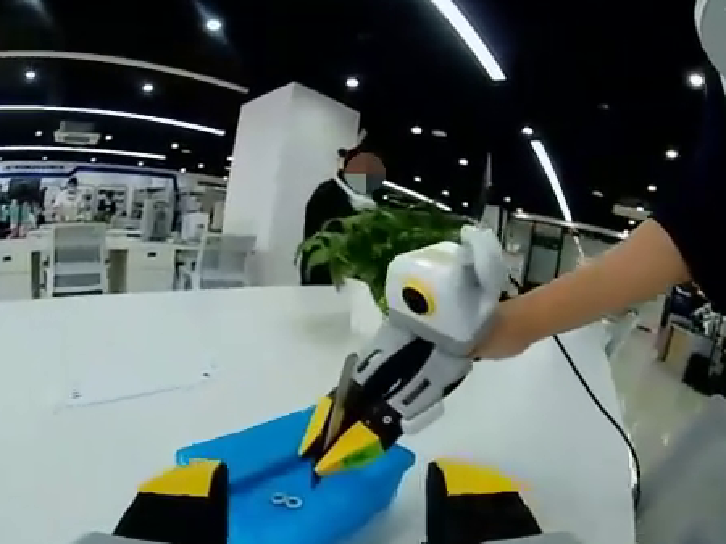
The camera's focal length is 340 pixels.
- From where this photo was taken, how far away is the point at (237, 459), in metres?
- 0.242 metres from the camera.
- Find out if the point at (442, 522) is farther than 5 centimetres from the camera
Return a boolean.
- True
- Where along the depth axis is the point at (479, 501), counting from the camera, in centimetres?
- Depth: 7.4 centimetres.
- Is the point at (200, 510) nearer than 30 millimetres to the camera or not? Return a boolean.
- False
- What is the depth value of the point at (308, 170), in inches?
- I'd estimate 133.7 inches.
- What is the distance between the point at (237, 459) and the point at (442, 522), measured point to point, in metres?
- Roughly 0.236 metres in a straight line.
